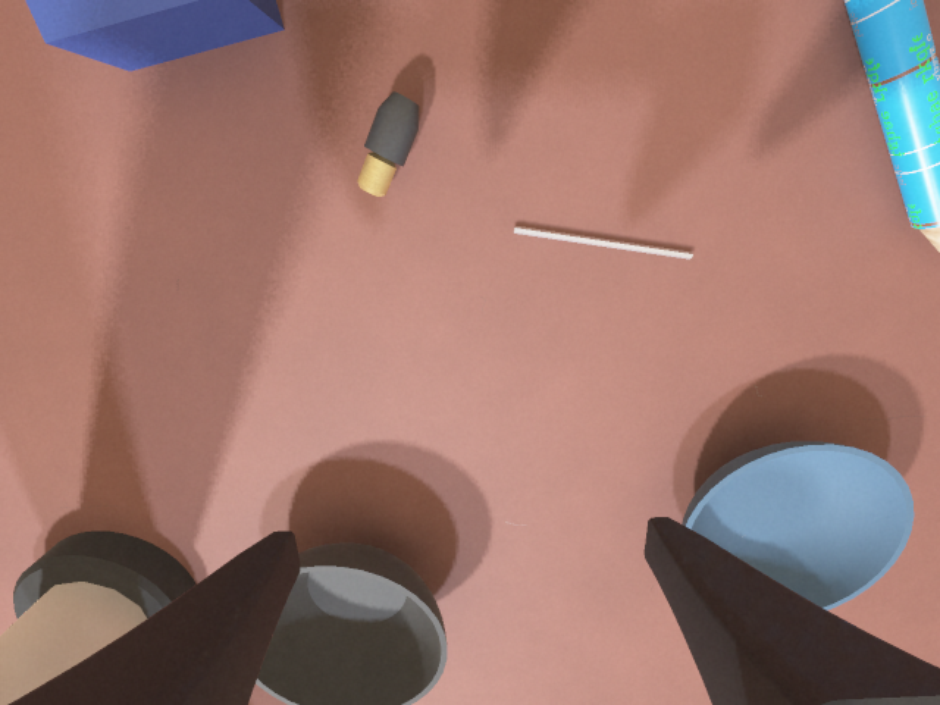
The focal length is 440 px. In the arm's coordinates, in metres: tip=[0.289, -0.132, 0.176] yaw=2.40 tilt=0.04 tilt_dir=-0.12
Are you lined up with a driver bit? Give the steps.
Driver bit: at (602, 243)
Spot straight below the gripper: (474, 390)
Gap right in the image ≈ 0.054 m
Gap up in the image ≈ 0.067 m
Image right, in the arm's axes = (cos(yaw), sin(yaw)) = (cos(2.40), sin(2.40)) = (-0.737, 0.675)
Image up, in the arm's axes = (-sin(yaw), cos(yaw)) = (-0.675, -0.737)
Move = gap right * image right + gap up * image up = 0.054 * (-0.737, 0.675) + 0.067 * (-0.675, -0.737) = (-0.085, -0.013) m
Target = tip + move = (0.289, -0.132) + (-0.085, -0.013) = (0.204, -0.145) m
Distance to move = sqrt((-0.085)^2 + (-0.013)^2) = 0.086 m
Lined up (within 0.02 m)? 0.086 >= 0.02, so no
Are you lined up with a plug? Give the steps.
Plug: at (388, 143)
Spot straight below the gripper: (474, 390)
Gap right in the image ≈ -0.029 m
Gap up in the image ≈ 0.105 m
Image right, in the arm's axes = (cos(yaw), sin(yaw)) = (cos(2.40), sin(2.40)) = (-0.737, 0.675)
Image up, in the arm's axes = (-sin(yaw), cos(yaw)) = (-0.675, -0.737)
Move = gap right * image right + gap up * image up = -0.029 * (-0.737, 0.675) + 0.105 * (-0.675, -0.737) = (-0.050, -0.097) m
Target = tip + move = (0.289, -0.132) + (-0.050, -0.097) = (0.239, -0.229) m
Distance to move = sqrt((-0.050)^2 + (-0.097)^2) = 0.109 m
Lined up (within 0.02 m)? 0.109 >= 0.02, so no
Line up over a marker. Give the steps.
Marker: at (905, 99)
Spot straight below the gripper: (474, 390)
Gap right in the image ≈ 0.149 m
Gap up in the image ≈ 0.114 m
Image right, in the arm's axes = (cos(yaw), sin(yaw)) = (cos(2.40), sin(2.40)) = (-0.737, 0.675)
Image up, in the arm's axes = (-sin(yaw), cos(yaw)) = (-0.675, -0.737)
Move = gap right * image right + gap up * image up = 0.149 * (-0.737, 0.675) + 0.114 * (-0.675, -0.737) = (-0.187, 0.017) m
Target = tip + move = (0.289, -0.132) + (-0.187, 0.017) = (0.102, -0.115) m
Distance to move = sqrt((-0.187)^2 + 0.017^2) = 0.188 m
Already lined up (within 0.02 m)? 0.188 >= 0.02, so no
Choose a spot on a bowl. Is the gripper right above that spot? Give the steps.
Bowl: at (356, 632)
Spot straight below the gripper: (474, 390)
Gap right in the image ≈ -0.072 m
Gap up in the image ≈ -0.150 m
Image right, in the arm's axes = (cos(yaw), sin(yaw)) = (cos(2.40), sin(2.40)) = (-0.737, 0.675)
Image up, in the arm's axes = (-sin(yaw), cos(yaw)) = (-0.675, -0.737)
Move = gap right * image right + gap up * image up = -0.072 * (-0.737, 0.675) + (-0.150) * (-0.675, -0.737) = (0.154, 0.062) m
Target = tip + move = (0.289, -0.132) + (0.154, 0.062) = (0.443, -0.070) m
Distance to move = sqrt(0.154^2 + 0.062^2) = 0.166 m
Lined up (within 0.02 m)? 0.166 >= 0.02, so no
